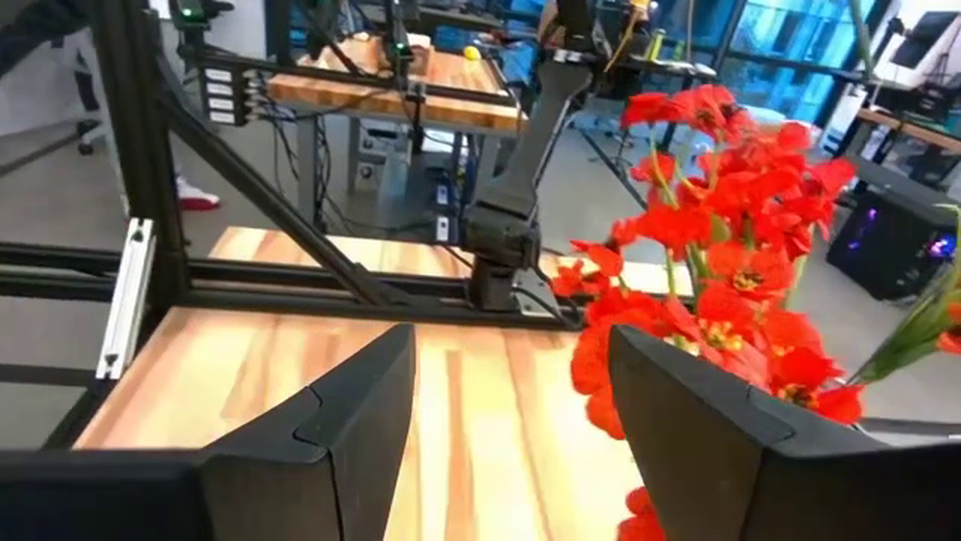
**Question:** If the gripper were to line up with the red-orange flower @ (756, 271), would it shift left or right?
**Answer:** right

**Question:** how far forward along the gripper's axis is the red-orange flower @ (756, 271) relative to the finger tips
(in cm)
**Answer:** approximately 6.4 cm

